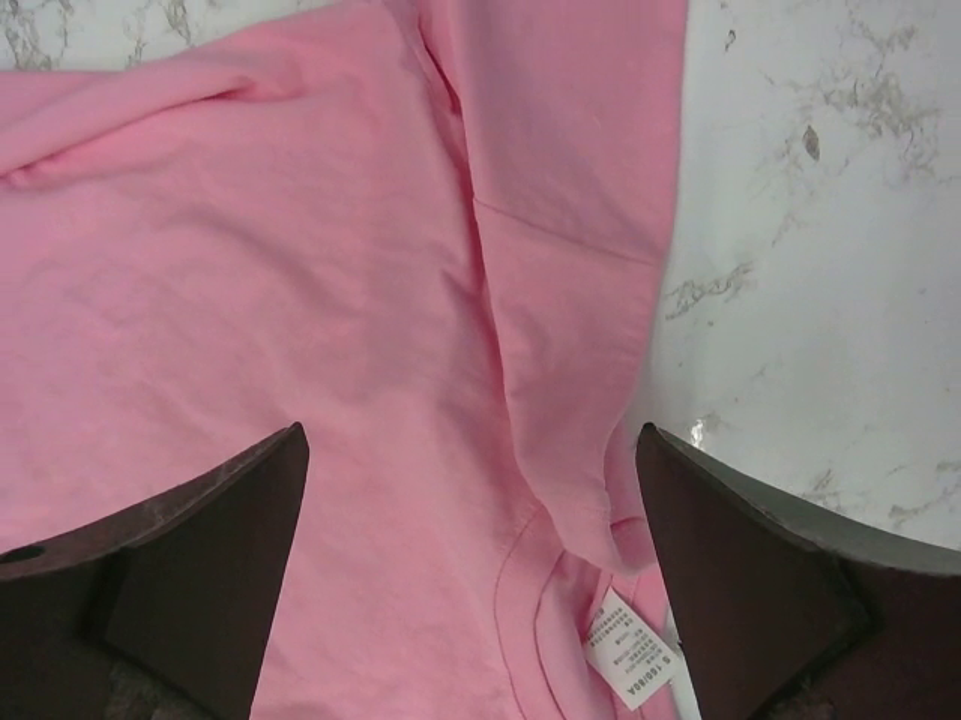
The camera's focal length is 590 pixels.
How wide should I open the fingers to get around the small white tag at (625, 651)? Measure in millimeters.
38
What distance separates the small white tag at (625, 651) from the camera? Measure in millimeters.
252
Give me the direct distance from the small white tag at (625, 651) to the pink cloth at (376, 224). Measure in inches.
8.8
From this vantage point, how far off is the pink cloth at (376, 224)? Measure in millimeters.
280
